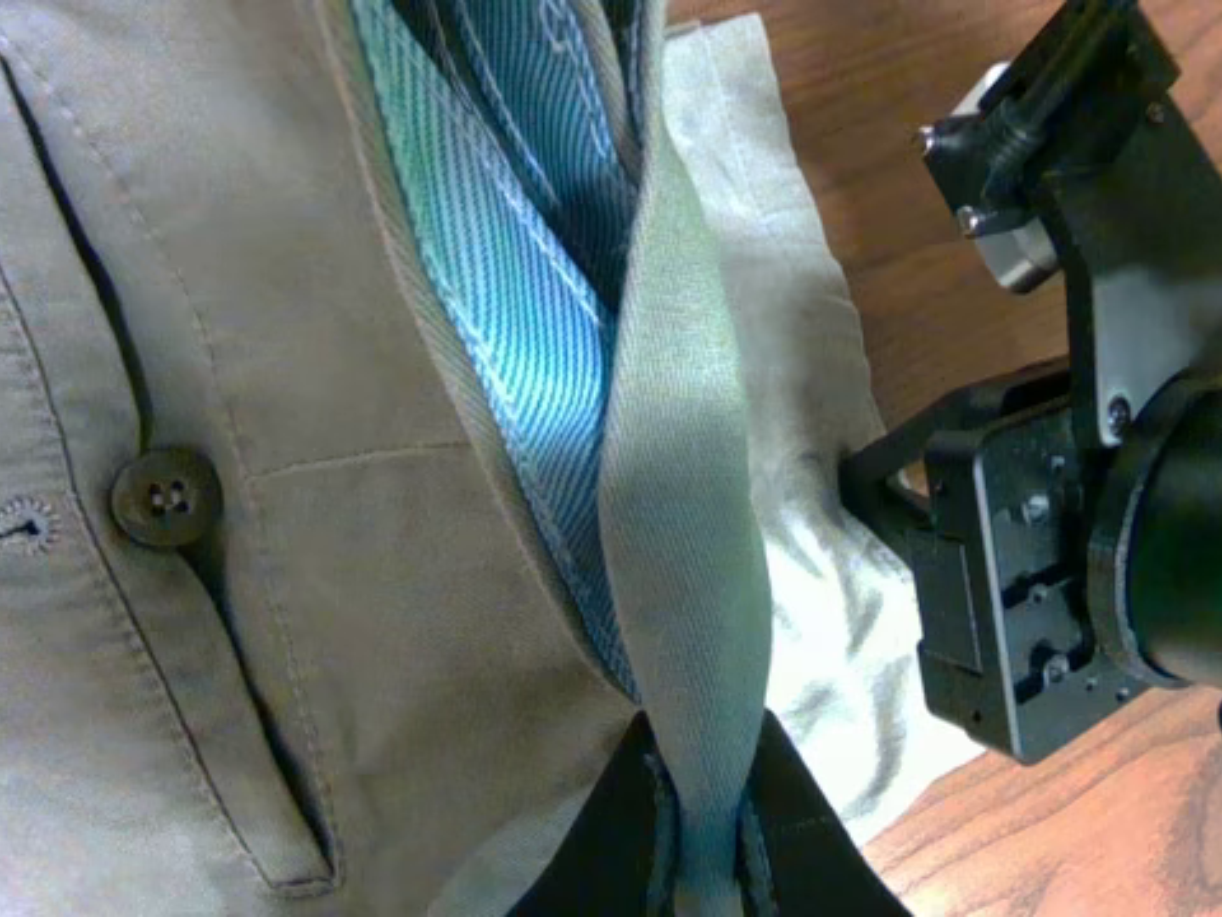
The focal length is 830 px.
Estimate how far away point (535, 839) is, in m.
0.212
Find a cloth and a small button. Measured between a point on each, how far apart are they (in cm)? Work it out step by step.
Cloth: pixel (879, 747), depth ~ 24.7 cm
Small button: pixel (166, 487), depth ~ 20.8 cm
Offset in the image plane ~ 20.5 cm
Depth offset = 24.7 - 20.8 = 3.9 cm
Total distance = sqrt(offset in the image plane**2 + depth offset**2) = sqrt(20.5**2 + 3.9**2) = 20.9 cm
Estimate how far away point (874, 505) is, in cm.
23.8
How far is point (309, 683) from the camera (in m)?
0.211
